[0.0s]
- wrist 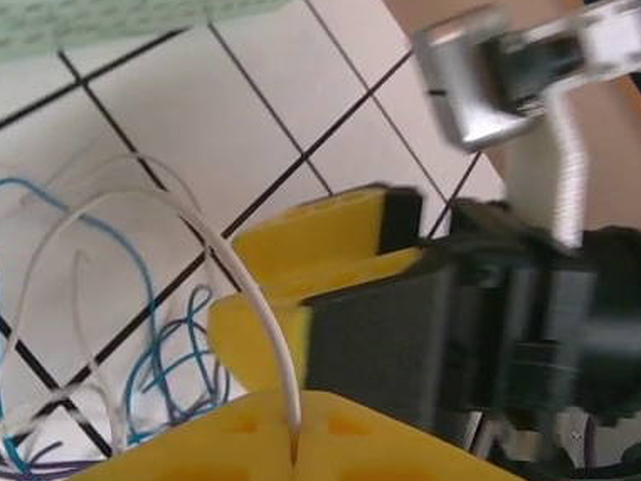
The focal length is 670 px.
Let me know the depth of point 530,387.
Looks like 181 millimetres.
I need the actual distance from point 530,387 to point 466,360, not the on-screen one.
roughly 20 millimetres
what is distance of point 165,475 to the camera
Somewhere near 73 millimetres.
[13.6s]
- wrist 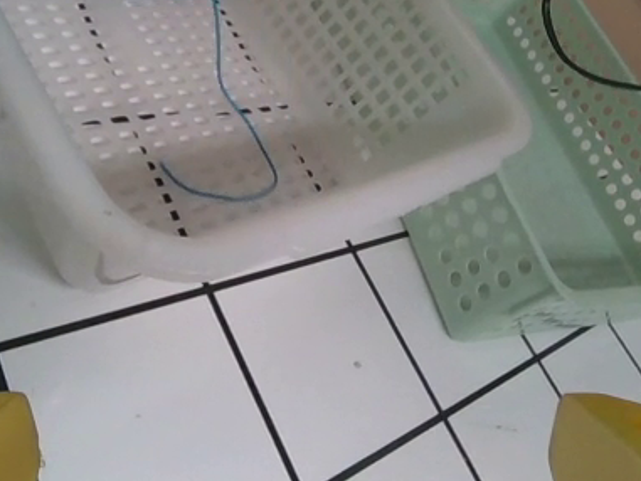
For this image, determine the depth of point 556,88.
Point 556,88 sits about 595 millimetres away.
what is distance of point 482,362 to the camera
I'd estimate 395 millimetres.
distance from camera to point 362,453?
Estimated at 318 millimetres.
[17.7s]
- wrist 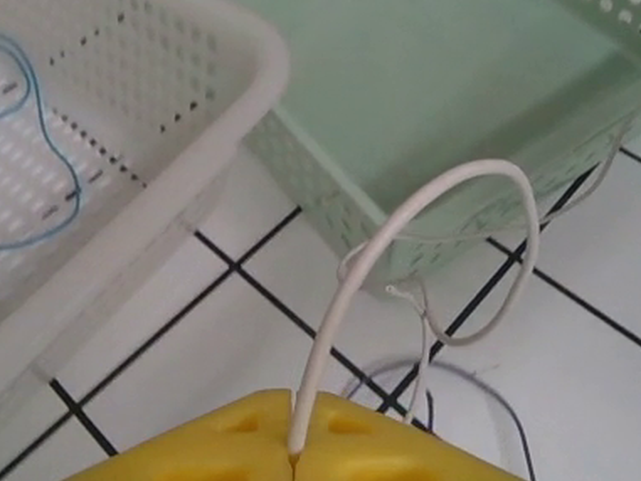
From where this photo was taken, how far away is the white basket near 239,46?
282 millimetres, roughly.
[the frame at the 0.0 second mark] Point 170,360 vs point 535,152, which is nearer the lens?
Should be point 535,152.
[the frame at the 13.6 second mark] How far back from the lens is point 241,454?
It's 282 millimetres away.
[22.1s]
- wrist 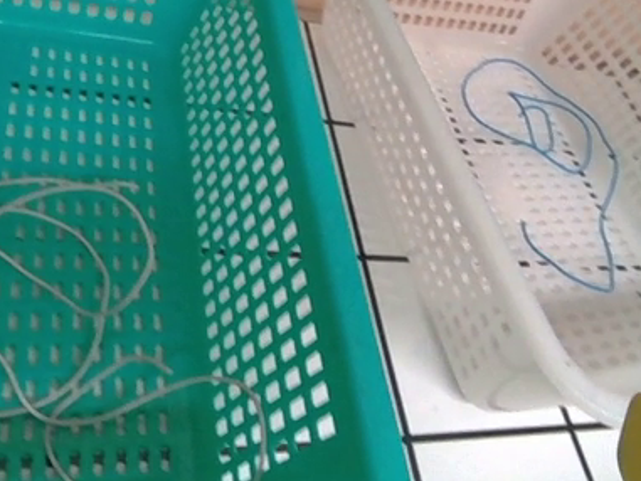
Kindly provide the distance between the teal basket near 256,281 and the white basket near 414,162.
About 115 millimetres apart.
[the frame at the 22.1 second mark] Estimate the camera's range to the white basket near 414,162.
About 339 millimetres.
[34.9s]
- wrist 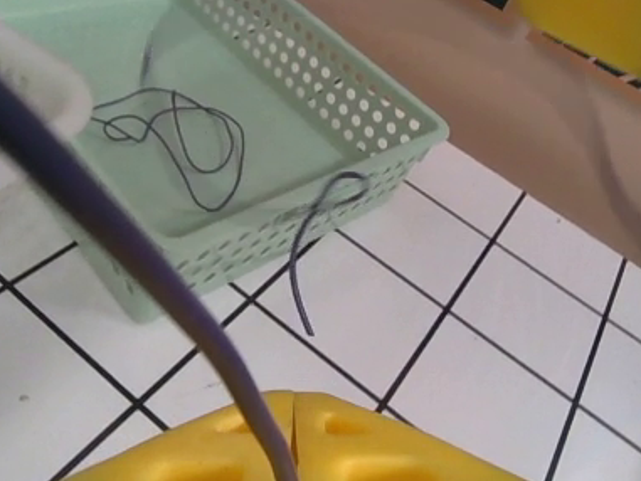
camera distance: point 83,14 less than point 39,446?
no
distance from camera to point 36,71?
The depth is 334 millimetres.
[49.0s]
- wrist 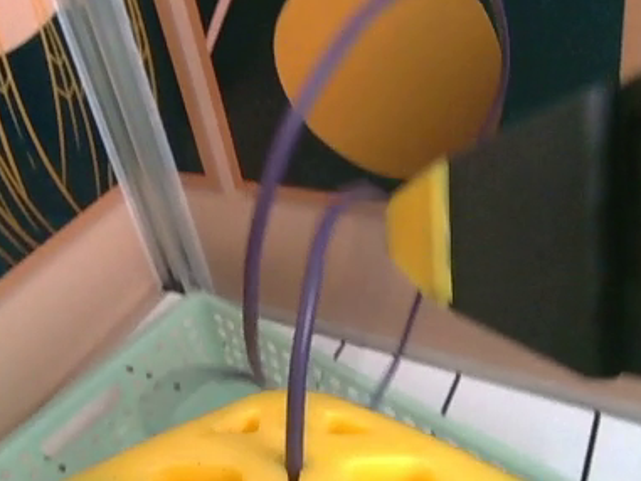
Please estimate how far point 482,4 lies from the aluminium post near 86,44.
roughly 335 millimetres
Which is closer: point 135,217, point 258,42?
Closer: point 258,42
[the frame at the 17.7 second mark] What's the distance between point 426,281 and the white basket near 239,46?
Close to 145 millimetres.
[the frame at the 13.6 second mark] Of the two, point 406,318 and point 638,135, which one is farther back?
That's point 638,135.
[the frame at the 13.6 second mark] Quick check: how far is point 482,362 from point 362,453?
Approximately 111 millimetres.
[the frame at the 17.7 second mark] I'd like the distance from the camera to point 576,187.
That's 367 millimetres.
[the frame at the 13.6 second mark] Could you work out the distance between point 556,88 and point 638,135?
Close to 87 millimetres.
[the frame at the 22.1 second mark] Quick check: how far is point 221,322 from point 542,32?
It's about 384 millimetres.
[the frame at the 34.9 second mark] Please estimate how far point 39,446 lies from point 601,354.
Approximately 380 millimetres.
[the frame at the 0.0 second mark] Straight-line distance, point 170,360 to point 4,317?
I get 74 millimetres.
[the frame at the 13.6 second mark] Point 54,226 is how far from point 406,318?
Around 204 millimetres, point to point.
